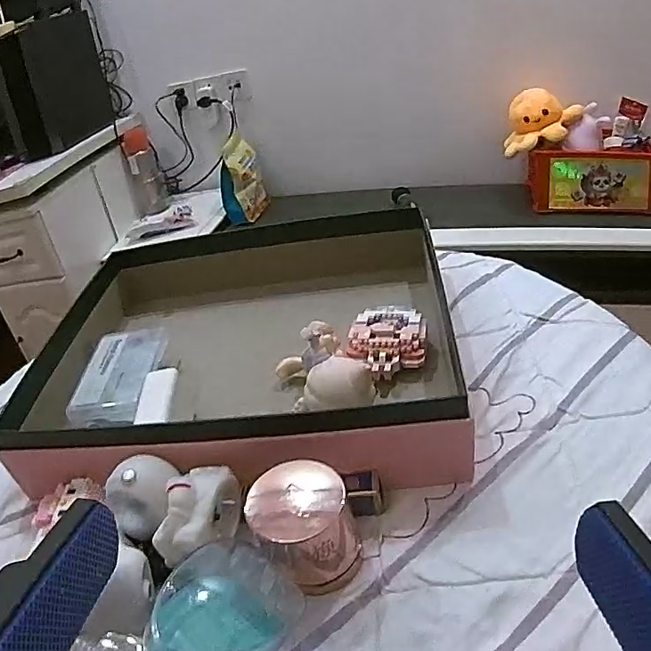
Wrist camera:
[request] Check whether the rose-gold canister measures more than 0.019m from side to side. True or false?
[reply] True.
